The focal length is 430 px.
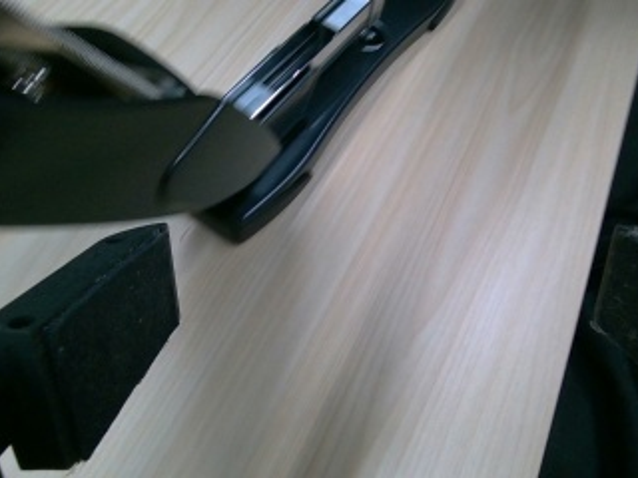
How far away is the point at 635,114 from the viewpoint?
28.8cm

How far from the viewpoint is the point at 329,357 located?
0.182m

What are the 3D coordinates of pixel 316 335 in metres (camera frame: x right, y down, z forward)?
(-0.001, 0.041, 0.186)

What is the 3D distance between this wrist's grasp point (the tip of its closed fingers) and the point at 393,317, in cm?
8.7

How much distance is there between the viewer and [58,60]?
0.100 meters

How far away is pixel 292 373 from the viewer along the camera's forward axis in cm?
17.9

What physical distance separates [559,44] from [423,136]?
5.00 inches

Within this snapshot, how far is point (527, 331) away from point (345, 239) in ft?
0.306

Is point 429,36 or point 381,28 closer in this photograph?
point 381,28

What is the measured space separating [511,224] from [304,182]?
0.106 metres

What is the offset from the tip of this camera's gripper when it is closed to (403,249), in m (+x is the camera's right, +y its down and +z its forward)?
(0.021, 0.003, 0.093)

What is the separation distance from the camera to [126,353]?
0.075 meters

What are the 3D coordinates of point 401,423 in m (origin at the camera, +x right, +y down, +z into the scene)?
(0.034, 0.075, 0.173)

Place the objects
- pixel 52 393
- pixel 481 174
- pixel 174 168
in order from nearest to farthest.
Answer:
pixel 52 393, pixel 174 168, pixel 481 174

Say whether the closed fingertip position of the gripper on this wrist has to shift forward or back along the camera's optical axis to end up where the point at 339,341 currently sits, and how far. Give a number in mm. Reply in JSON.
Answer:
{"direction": "forward", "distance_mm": 75}

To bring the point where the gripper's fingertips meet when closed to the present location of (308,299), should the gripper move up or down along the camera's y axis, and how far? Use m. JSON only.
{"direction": "down", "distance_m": 0.025}

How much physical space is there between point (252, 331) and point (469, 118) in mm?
164

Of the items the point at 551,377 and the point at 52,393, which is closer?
the point at 52,393

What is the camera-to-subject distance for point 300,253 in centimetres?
20.1

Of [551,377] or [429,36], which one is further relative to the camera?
[429,36]

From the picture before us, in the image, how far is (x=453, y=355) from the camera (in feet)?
0.604

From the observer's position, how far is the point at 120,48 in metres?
0.135

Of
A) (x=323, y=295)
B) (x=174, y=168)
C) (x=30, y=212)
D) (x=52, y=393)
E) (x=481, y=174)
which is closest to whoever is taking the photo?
(x=52, y=393)

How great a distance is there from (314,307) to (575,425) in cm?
13.1

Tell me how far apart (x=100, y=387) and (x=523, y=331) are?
176 mm

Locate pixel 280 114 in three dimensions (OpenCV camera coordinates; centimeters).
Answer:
(-1.6, -5.4, 18.9)

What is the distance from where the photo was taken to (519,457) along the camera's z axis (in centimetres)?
16.8
